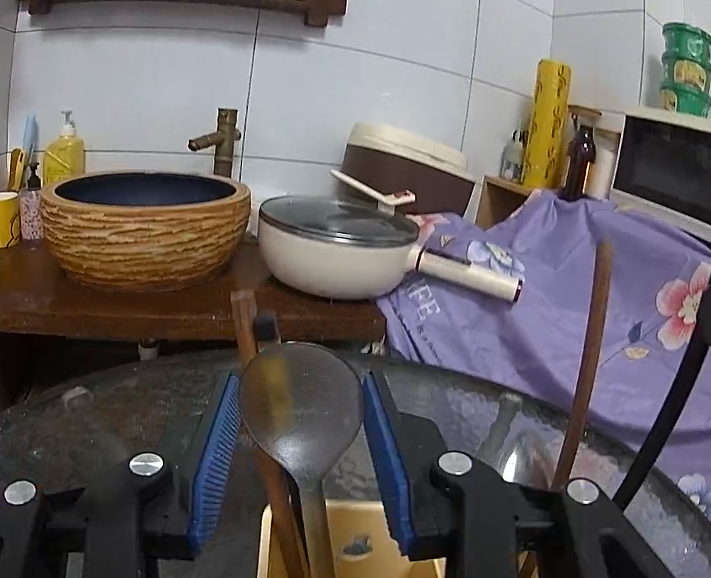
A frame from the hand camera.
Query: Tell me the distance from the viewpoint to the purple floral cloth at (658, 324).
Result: 65.5 cm
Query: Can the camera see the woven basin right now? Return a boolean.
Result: true
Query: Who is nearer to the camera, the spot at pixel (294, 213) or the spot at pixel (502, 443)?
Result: the spot at pixel (502, 443)
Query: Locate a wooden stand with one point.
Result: (91, 303)
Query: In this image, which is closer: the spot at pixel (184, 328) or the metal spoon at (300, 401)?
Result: the metal spoon at (300, 401)
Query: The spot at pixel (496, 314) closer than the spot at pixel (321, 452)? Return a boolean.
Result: false
